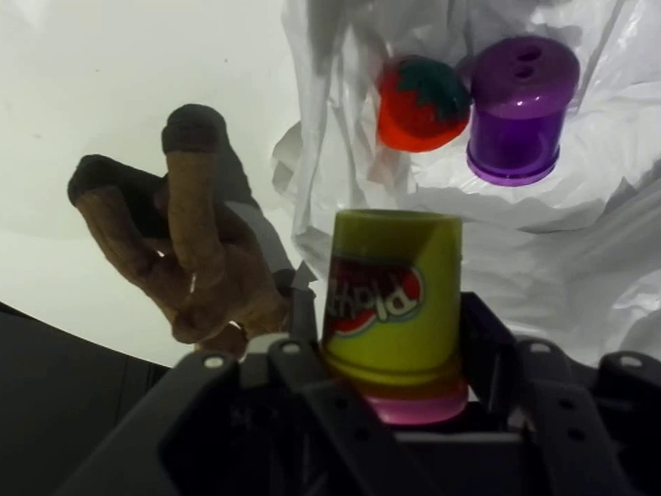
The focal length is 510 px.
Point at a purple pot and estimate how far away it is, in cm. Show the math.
Position in the image: (515, 141)
Endpoints: (520, 185), (526, 35)
Span in pixels = √((526 − 520)² + (185 − 35)²) = 150 px
Physical span ≈ 7.4 cm
Distance = focal length × physical span / span in pixels = 510 × 7.4 / 150 = 25.2 cm
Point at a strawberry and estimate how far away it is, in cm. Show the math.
Position in the image: (424, 107)
Endpoints: (423, 152), (424, 58)
Span in pixels = √((424 − 423)² + (152 − 58)²) = 94 px
Physical span ≈ 4.5 cm
Distance = focal length × physical span / span in pixels = 510 × 4.5 / 94 = 24.4 cm
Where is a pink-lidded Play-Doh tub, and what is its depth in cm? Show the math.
Position in the image: (394, 305)
Endpoints: (323, 320), (460, 314)
Span in pixels = √((460 − 323)² + (320 − 314)²) = 137 px
Physical span ≈ 3.8 cm
Distance = focal length × physical span / span in pixels = 510 × 3.8 / 137 = 14.1 cm
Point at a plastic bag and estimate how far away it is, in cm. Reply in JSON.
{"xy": [595, 291], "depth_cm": 29.9}
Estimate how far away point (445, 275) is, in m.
0.137
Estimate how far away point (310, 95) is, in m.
0.207
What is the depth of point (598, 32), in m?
0.235
